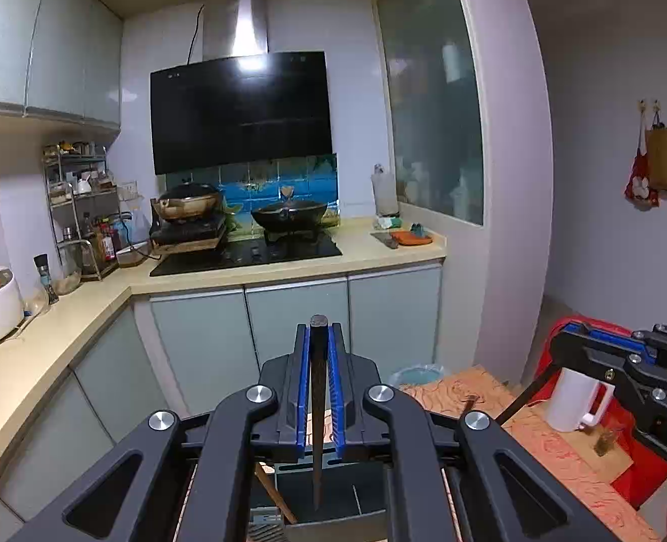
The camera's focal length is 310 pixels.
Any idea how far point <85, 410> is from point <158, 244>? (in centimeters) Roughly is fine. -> Roughly 70 cm.
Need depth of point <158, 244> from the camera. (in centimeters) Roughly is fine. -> I'd estimate 107 cm.
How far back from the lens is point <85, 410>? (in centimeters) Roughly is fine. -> The camera is 56 cm from point <85, 410>.
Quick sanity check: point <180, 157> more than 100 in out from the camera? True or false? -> false
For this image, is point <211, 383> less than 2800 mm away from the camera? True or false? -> true
